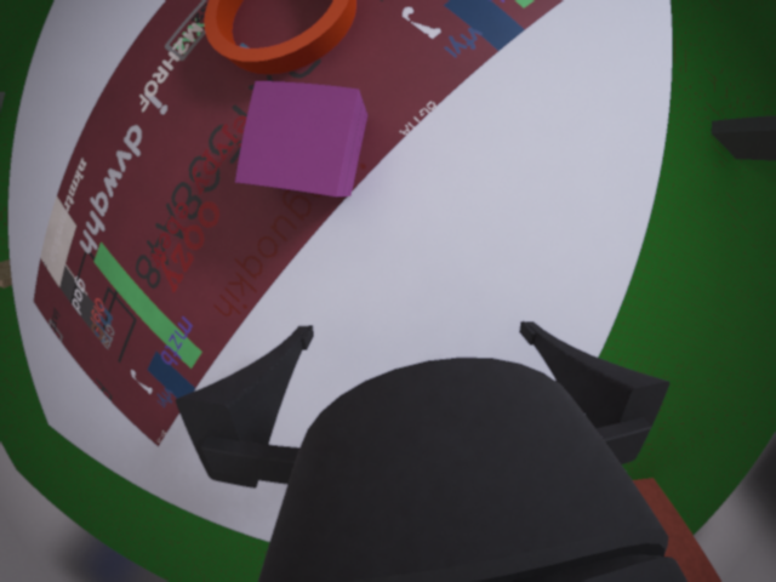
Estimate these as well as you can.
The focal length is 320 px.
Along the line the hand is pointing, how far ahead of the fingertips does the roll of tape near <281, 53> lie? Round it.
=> Around 2 cm to go.
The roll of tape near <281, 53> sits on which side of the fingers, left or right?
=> I'd say left.
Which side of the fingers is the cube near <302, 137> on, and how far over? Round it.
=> Around 5 cm left.
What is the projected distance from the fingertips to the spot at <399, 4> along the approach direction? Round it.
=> 4 cm in the pointing direction.
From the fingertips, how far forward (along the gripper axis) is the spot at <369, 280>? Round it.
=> About 4 cm, forward only.
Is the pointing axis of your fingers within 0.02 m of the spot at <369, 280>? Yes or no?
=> no
